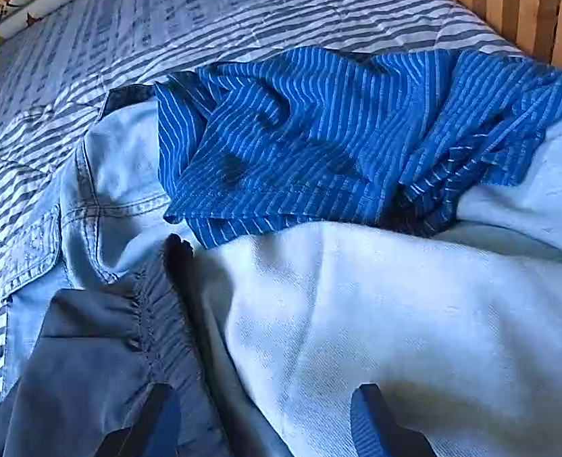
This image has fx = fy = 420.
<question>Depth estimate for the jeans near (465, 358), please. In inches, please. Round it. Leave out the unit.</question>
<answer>4</answer>
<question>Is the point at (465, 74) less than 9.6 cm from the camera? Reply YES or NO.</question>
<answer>NO</answer>
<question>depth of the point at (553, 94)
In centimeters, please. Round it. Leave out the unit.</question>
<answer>13</answer>
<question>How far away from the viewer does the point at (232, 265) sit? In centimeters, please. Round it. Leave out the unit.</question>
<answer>17</answer>
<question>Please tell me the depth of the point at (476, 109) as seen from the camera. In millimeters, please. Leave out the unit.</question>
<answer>155</answer>
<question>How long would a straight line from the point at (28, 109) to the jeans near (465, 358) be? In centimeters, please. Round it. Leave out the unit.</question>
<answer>57</answer>
